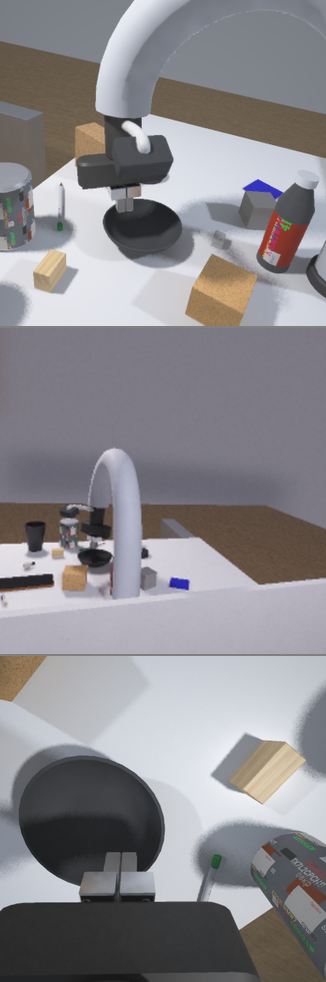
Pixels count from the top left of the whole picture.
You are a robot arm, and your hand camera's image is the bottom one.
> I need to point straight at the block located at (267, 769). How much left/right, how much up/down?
Roughly 0.111 meters to the right and 0.068 meters up.
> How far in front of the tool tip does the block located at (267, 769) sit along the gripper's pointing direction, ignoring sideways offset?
Around 0.022 meters to go.
